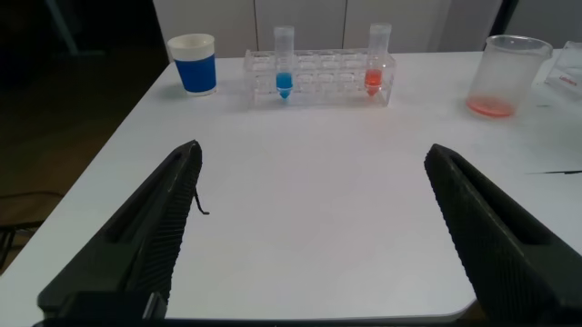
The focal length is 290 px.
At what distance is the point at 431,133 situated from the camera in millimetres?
427

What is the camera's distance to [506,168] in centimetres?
36.6

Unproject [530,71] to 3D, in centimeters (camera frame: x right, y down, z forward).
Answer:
(34.3, -12.8, 40.7)

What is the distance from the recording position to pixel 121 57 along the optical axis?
283.7cm

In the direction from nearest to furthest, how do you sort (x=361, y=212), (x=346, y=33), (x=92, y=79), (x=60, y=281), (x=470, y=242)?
(x=60, y=281)
(x=470, y=242)
(x=361, y=212)
(x=346, y=33)
(x=92, y=79)

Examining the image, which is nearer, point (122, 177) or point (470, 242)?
point (470, 242)

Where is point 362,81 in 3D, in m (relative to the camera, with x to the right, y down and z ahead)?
(0.126, -0.133, 0.480)

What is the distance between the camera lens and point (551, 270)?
0.064m

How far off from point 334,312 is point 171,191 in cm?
20.3

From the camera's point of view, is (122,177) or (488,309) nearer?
(488,309)

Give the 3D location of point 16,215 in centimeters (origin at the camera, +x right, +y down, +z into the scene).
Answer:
(-124.1, 24.7, 134.4)

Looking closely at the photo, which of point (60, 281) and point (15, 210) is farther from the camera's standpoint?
point (15, 210)

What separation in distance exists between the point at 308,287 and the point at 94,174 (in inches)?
12.04

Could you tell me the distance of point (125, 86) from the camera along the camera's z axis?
2369 mm

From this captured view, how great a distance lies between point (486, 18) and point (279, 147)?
48.88 inches

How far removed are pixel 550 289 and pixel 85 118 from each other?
244.7cm

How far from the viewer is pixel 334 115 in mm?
469

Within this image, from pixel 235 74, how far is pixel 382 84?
0.964ft

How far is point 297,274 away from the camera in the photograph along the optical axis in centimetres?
26.4

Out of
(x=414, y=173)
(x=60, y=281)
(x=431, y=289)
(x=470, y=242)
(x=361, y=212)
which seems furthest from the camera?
(x=414, y=173)

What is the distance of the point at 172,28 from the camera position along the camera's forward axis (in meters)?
1.222

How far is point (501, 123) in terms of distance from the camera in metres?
0.443

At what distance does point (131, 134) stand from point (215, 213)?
21.9 centimetres
